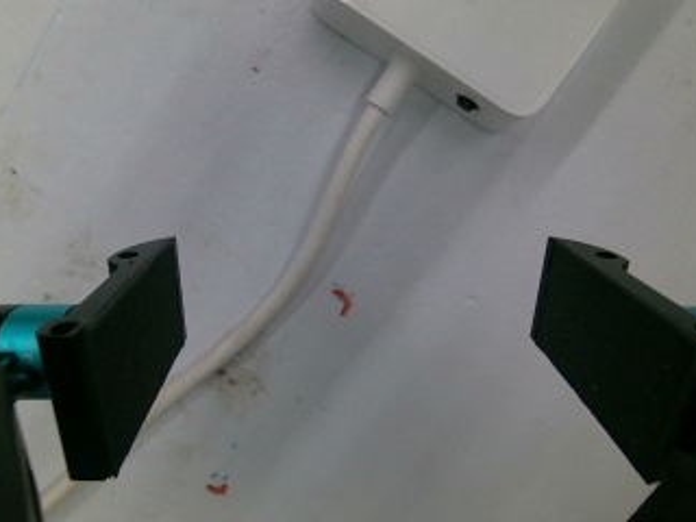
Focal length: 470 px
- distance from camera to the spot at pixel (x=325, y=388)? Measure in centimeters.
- roughly 18.9 cm
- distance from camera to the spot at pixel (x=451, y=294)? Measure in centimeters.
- roughly 18.4 cm
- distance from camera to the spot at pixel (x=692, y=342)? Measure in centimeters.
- roughly 7.0 cm
